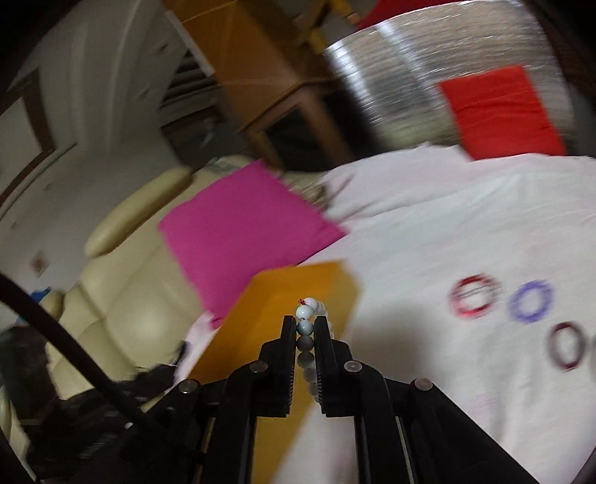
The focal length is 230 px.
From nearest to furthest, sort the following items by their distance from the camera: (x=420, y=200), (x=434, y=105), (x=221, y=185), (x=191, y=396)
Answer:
(x=191, y=396)
(x=420, y=200)
(x=221, y=185)
(x=434, y=105)

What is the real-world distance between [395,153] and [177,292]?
28.28 inches

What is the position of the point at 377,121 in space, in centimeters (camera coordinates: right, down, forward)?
(33.2, -61.7, 82.2)

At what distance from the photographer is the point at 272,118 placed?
0.85 meters

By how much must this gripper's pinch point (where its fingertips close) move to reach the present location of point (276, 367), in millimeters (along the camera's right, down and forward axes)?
(-10, 2, -52)

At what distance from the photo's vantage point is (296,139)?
88.3 cm

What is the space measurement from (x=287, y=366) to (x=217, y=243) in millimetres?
462

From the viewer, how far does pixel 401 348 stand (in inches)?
8.68

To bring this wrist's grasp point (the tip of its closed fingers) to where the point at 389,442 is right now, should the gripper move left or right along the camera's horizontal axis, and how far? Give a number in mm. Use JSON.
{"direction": "right", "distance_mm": 21}

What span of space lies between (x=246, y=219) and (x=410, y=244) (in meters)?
0.36

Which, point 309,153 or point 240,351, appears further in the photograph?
point 309,153

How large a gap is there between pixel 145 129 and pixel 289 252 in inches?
182.71

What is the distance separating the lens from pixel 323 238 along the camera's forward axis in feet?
1.70

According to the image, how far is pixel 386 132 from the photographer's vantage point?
2.761ft

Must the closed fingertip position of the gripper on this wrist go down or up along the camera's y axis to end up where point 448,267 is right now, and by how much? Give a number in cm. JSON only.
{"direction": "up", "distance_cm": 2.9}

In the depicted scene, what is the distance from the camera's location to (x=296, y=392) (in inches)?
9.02

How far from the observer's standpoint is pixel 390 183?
51.8 centimetres

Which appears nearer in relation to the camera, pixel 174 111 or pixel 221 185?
pixel 221 185

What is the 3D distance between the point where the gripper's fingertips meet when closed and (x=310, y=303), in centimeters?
1.4

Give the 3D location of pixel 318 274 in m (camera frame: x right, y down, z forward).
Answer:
(0.024, 0.017, 0.336)

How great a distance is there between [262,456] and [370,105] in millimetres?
1124

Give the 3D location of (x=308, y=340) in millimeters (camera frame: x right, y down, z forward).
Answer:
(4, 38, 109)

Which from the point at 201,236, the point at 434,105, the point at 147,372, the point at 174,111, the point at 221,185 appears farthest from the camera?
the point at 174,111

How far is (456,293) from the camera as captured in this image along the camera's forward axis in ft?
0.75

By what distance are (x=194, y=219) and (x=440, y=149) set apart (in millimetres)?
662

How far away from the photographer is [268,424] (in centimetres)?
20.4

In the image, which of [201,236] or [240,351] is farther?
[201,236]
